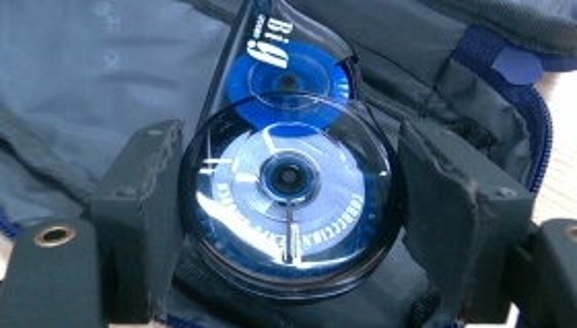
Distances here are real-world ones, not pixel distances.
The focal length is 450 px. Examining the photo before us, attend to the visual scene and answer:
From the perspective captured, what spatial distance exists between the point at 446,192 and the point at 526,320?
22 mm

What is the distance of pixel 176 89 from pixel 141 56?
0.073 ft

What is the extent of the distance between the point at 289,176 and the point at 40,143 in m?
0.102

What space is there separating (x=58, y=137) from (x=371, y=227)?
0.114 meters

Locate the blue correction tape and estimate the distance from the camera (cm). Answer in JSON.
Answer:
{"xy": [287, 172], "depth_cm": 9.0}

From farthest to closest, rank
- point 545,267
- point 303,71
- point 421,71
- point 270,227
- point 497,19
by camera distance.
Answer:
point 421,71, point 497,19, point 303,71, point 270,227, point 545,267

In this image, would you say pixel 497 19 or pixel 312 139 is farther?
pixel 497 19

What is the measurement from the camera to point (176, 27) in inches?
7.01

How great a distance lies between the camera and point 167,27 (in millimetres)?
178

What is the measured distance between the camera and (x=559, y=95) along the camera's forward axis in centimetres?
17.7

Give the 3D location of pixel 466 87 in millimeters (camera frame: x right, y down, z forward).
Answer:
(57, -25, 147)

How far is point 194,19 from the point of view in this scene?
18.0 cm

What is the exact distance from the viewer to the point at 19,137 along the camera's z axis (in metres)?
0.144

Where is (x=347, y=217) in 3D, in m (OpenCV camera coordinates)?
(0.011, 0.010, 0.089)

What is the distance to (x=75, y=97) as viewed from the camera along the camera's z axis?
0.159m

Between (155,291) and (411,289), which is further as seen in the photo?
(411,289)

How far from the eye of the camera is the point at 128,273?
0.070m

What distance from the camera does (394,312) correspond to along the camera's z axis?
0.442ft
